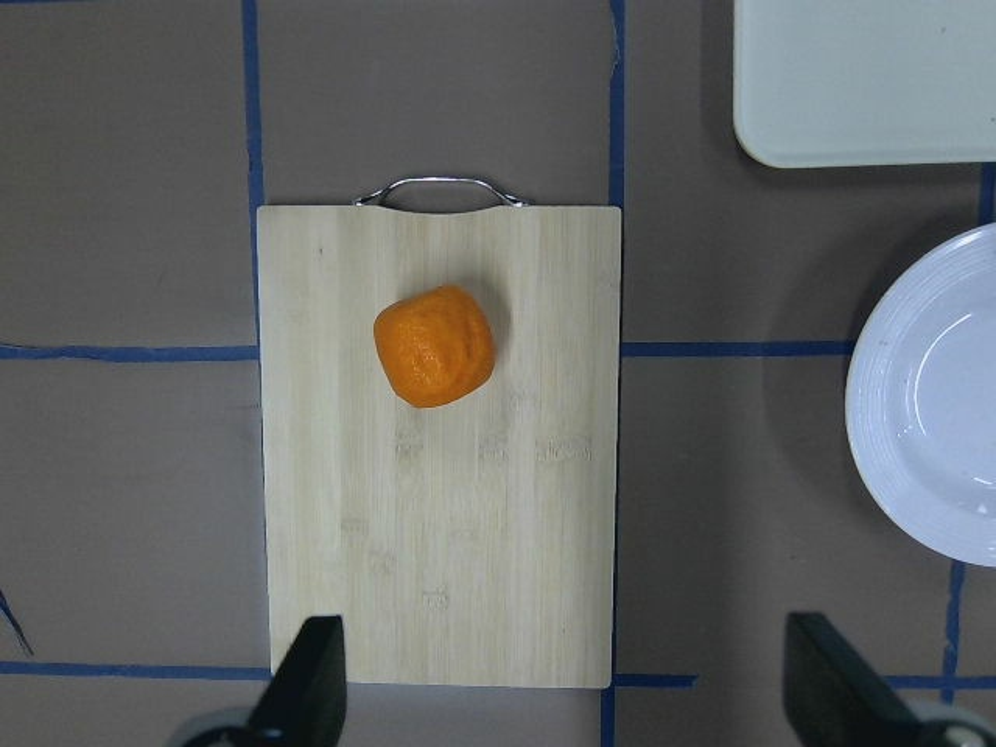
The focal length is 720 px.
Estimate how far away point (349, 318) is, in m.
0.481
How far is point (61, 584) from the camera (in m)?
0.523
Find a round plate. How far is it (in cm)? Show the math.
Position in the image: (922, 377)
Edges: (920, 260), (920, 540)
Size in pixels = 540 - 260 = 280 px
Real size ≈ 18.0 cm
Depth = focal length * real size / size in pixels = 720 * 18.0 / 280 = 46.3 cm
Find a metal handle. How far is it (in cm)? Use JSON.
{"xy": [375, 198], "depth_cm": 47.8}
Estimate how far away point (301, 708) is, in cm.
11.7
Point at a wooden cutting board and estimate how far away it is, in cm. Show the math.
Position in the image: (452, 528)
Edges: (437, 681), (439, 214)
Size in pixels = sqrt((439 - 437)^2 + (681 - 214)^2) = 467 px
Real size ≈ 32.4 cm
Depth = focal length * real size / size in pixels = 720 * 32.4 / 467 = 50.0 cm
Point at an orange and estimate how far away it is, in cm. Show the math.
Position in the image: (433, 341)
Edges: (384, 366), (489, 328)
Size in pixels = sqrt((489 - 384)^2 + (366 - 328)^2) = 112 px
Real size ≈ 6.8 cm
Depth = focal length * real size / size in pixels = 720 * 6.8 / 112 = 43.7 cm
